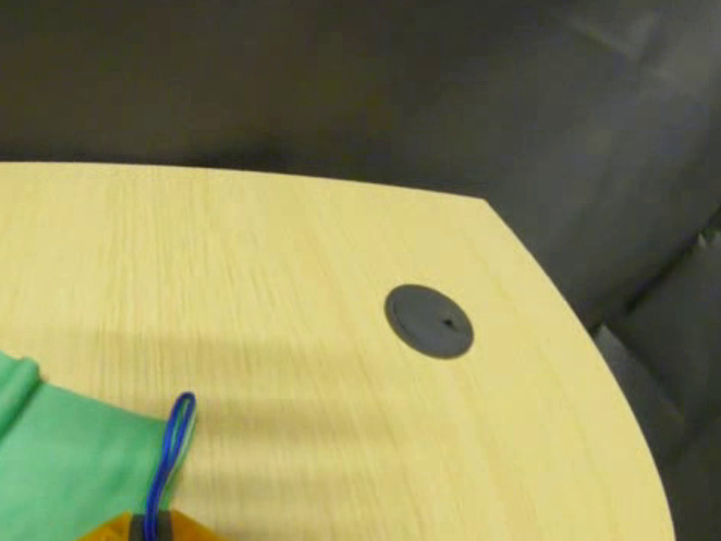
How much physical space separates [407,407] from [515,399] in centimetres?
7.1

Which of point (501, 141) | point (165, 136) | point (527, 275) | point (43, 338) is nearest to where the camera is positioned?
point (43, 338)

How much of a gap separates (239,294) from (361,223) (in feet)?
0.396

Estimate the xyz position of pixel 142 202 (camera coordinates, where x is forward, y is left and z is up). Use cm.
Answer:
(26.8, 12.6, 4.7)

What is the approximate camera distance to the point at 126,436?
15.3cm

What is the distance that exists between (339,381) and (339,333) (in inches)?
1.24

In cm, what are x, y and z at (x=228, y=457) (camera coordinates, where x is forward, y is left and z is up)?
(16.2, 4.3, -7.7)

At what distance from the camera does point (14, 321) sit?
0.169 metres

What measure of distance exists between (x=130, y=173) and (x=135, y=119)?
41 mm

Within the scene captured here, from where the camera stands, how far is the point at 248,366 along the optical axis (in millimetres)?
200

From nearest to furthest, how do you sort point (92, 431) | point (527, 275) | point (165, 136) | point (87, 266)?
point (92, 431) → point (87, 266) → point (165, 136) → point (527, 275)

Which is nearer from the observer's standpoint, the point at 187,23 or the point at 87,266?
the point at 87,266

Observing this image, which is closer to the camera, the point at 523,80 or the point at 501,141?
the point at 523,80

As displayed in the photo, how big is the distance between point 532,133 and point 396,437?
0.323 meters

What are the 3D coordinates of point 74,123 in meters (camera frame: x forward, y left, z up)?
(0.266, 0.174, 0.114)

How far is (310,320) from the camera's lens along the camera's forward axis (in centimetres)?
23.8

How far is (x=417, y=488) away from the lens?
18.2 cm

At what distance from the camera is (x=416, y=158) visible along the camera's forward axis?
1.286 feet

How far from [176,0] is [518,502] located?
1.107 feet

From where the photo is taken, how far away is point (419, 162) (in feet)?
1.302

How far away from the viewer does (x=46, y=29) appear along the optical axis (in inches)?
8.39

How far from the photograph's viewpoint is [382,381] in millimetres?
222

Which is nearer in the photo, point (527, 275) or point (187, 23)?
point (187, 23)
